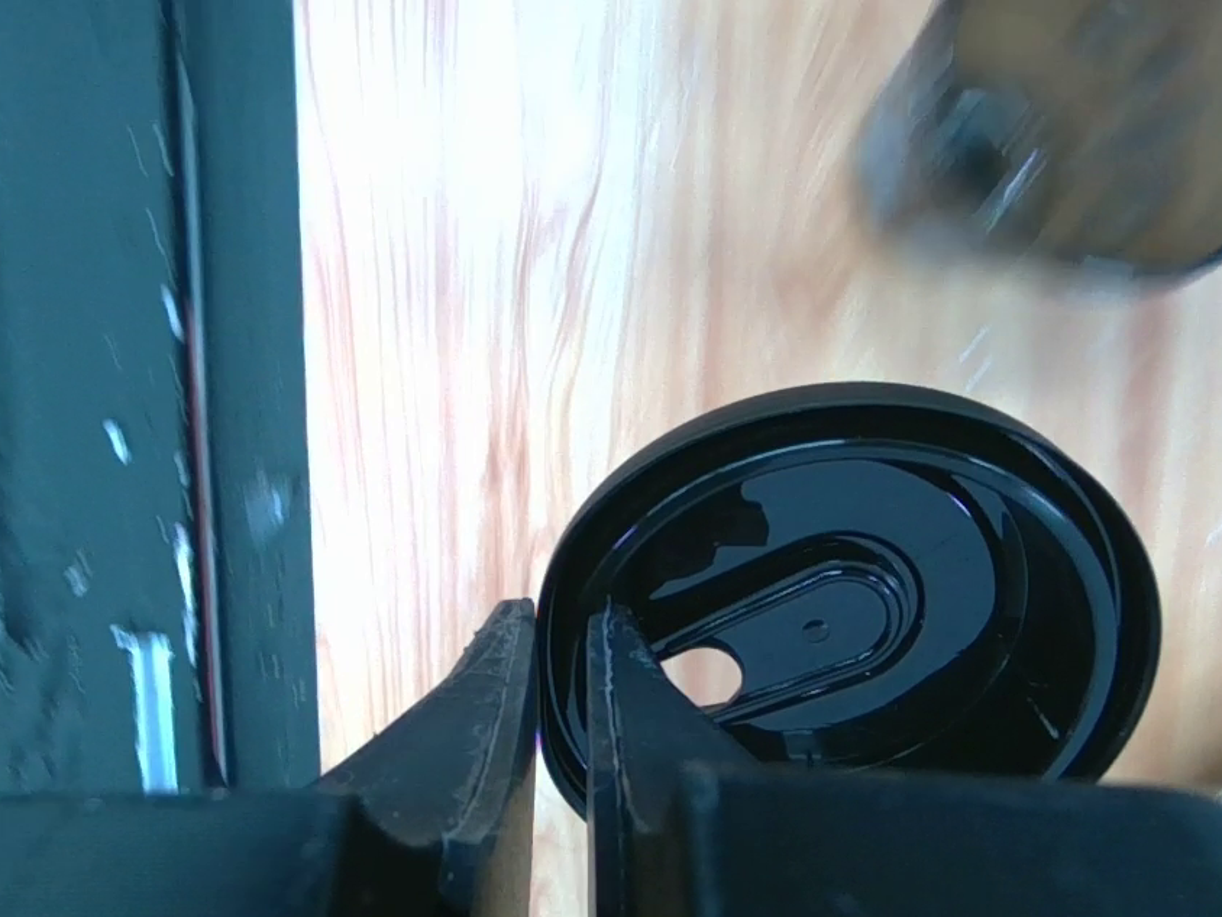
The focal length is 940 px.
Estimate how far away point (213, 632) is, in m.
0.311
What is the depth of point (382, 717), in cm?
31.4
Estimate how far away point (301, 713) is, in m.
0.316
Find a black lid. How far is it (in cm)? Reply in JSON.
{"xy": [854, 538], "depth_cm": 14.8}
